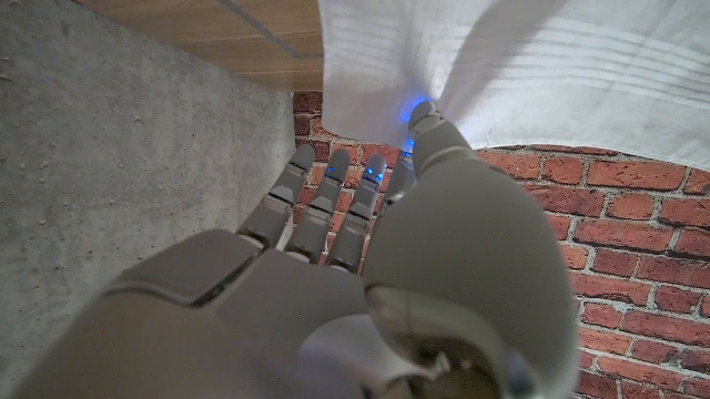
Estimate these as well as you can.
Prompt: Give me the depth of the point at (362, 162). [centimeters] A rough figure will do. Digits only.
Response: 73

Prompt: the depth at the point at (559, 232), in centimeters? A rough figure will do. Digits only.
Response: 63

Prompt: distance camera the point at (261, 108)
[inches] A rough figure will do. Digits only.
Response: 29

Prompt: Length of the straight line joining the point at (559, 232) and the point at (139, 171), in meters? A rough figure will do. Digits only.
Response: 0.94

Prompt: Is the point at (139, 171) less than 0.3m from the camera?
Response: no

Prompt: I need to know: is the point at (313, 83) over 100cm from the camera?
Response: no

